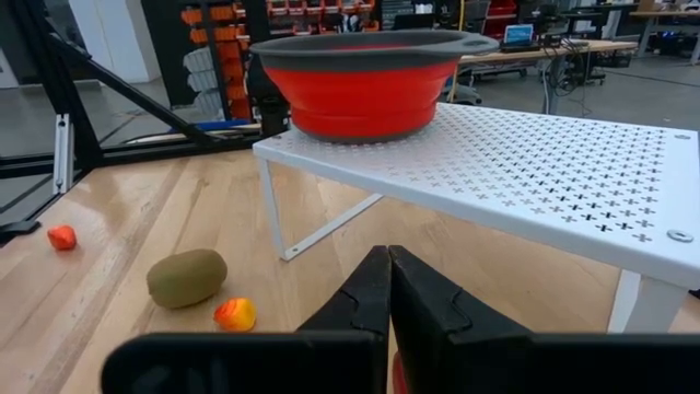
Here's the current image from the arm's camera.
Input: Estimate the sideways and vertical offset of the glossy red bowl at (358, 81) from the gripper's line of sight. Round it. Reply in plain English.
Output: Lining the jaws up with the glossy red bowl requires a translation of 1 cm left and 5 cm up.
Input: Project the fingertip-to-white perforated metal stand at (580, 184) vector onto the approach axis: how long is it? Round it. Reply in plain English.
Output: The forward offset of the white perforated metal stand at (580, 184) from the gripper's fingertips along the gripper's axis is 11 cm.
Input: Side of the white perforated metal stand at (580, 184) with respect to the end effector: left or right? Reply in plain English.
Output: The white perforated metal stand at (580, 184) lies to the gripper's right.
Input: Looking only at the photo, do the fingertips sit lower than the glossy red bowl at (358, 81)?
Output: Yes.
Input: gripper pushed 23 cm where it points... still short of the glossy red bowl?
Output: No
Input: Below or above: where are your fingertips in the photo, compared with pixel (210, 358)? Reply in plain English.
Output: In the photo, the fingertips are above pixel (210, 358).
